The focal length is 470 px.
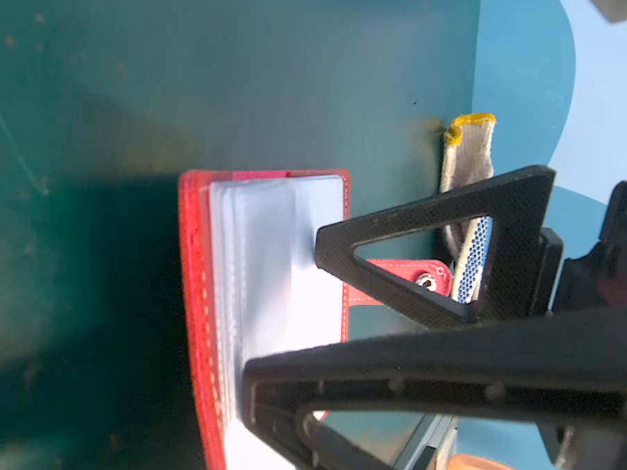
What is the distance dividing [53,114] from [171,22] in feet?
0.138

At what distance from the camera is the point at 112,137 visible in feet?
0.315

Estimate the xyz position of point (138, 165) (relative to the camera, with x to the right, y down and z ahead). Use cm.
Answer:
(-4.2, -1.5, 10.4)

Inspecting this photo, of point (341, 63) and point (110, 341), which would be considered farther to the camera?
point (341, 63)

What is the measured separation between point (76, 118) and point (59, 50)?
1.2 cm

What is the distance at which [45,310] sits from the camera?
3.31 inches

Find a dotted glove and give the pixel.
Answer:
[469, 166]

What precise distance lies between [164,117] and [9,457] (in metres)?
0.077

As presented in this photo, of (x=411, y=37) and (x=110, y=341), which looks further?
(x=411, y=37)

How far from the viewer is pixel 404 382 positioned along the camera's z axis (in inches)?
3.57

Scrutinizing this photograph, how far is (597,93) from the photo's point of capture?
23.51 inches

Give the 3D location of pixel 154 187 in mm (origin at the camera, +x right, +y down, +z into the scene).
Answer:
(-40, -11, 109)

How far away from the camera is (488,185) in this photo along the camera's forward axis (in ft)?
0.544

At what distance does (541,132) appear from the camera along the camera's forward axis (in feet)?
2.013

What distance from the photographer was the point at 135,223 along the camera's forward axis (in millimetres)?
105

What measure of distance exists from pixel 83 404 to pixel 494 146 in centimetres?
60.7

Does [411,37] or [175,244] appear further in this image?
[411,37]

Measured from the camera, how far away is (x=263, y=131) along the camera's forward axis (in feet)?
0.511
